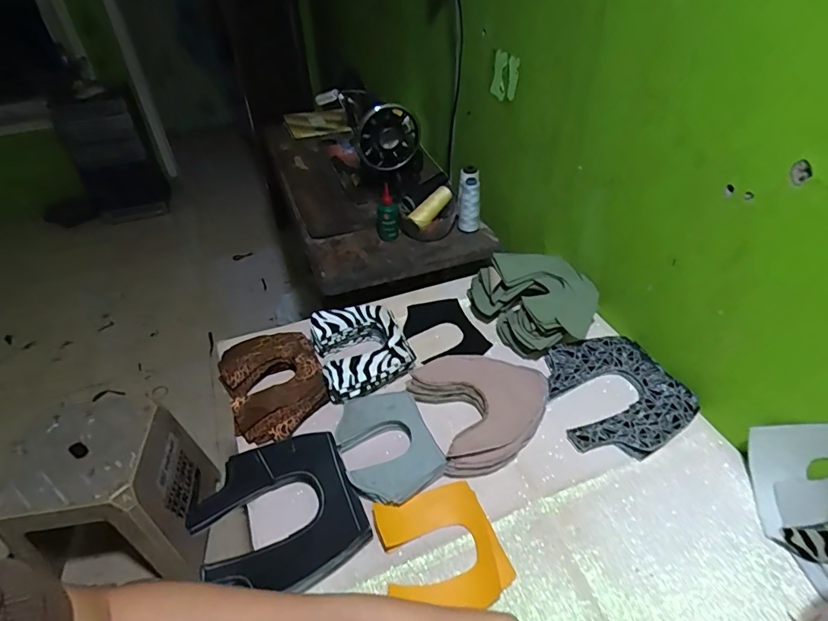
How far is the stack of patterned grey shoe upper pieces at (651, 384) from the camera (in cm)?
67.5
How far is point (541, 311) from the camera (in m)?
0.746
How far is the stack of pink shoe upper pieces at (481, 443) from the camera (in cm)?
65.7
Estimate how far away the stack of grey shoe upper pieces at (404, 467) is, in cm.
61.6
